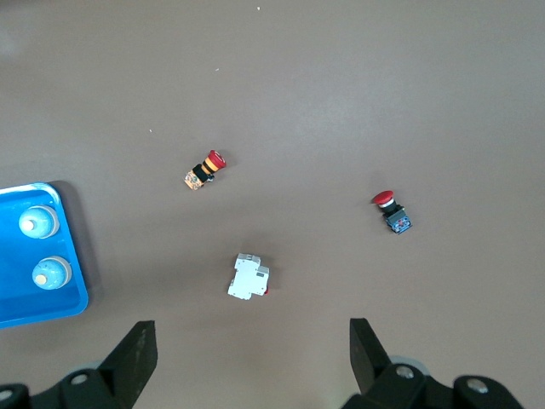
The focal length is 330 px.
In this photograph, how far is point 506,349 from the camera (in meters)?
0.671

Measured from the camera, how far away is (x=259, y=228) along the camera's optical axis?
2.099 ft

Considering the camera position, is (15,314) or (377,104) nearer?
(377,104)

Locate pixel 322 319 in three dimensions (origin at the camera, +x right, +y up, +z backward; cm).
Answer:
(9.7, -23.0, -66.7)

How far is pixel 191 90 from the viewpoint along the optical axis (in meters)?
0.601

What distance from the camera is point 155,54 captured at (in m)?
0.591

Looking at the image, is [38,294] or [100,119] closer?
[100,119]

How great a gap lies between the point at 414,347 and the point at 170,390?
20.49 inches

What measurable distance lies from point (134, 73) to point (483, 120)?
0.644 metres

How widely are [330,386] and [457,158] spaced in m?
0.527

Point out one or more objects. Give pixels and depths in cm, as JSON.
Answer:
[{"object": "tray", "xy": [34, 311], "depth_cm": 65.1}]

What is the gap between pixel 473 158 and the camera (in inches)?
24.09

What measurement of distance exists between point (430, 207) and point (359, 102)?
0.240 meters

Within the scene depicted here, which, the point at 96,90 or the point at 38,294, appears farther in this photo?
the point at 38,294

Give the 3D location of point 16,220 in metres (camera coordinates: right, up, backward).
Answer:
(-0.506, -0.028, -0.641)

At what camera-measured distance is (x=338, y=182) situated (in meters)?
0.623

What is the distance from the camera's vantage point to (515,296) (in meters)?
0.653

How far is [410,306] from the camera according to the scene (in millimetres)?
660
